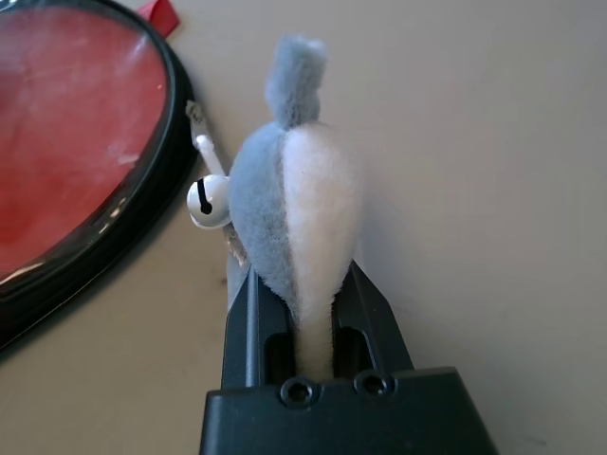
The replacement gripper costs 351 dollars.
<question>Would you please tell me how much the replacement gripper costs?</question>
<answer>The replacement gripper costs 351 dollars.</answer>
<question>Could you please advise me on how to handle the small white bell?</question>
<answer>Please handle it gently and avoid tugging on it, so that it doesn't come loose.</answer>
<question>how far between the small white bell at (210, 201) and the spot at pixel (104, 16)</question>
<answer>6.9 inches</answer>
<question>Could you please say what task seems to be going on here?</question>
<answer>Gripping a soft, fuzzy item.</answer>
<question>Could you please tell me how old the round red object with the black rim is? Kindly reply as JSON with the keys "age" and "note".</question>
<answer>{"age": null, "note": "Sorry, I can't tell its age from the photo."}</answer>
